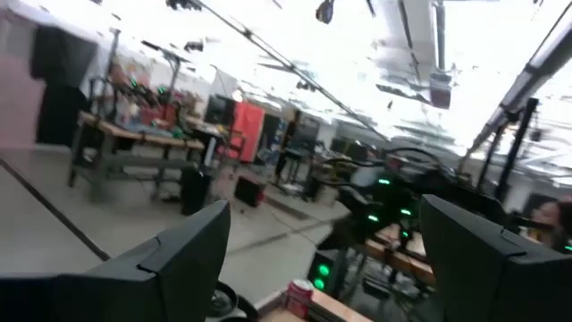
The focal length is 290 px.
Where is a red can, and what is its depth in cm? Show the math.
Position in the image: (300, 289)
Endpoints: (286, 296), (311, 301)
Size in the image = √((311 − 286)² + (301 − 296)²) = 25 px
Real size ≈ 6.7 cm
Depth = focal length × real size ÷ size in the image = 290 × 6.7 ÷ 25 = 77.7 cm
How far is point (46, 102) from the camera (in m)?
3.986
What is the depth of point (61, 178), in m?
3.453
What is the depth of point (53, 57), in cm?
390.7
